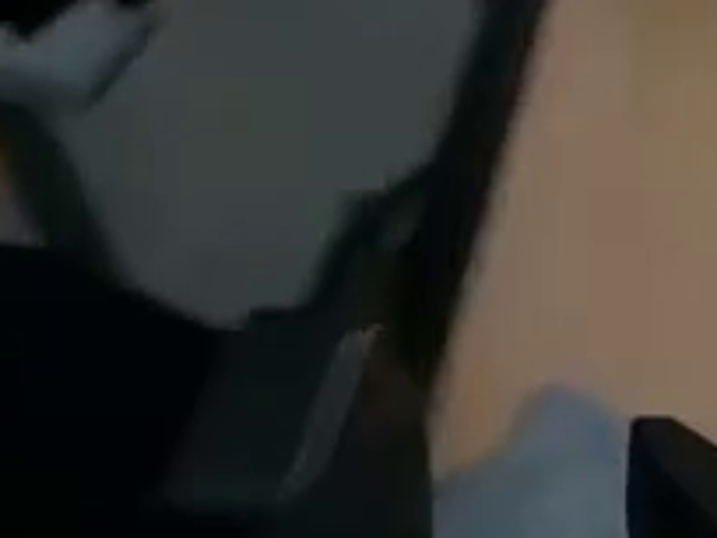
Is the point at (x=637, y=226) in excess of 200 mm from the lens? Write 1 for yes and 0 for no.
1
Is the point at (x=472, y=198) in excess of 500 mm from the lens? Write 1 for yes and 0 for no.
0
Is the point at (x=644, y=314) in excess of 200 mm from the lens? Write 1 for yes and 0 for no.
1
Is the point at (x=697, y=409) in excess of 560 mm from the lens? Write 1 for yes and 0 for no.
0
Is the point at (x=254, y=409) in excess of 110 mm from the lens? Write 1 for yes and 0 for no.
1
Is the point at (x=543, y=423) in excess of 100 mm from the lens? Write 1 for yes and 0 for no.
1
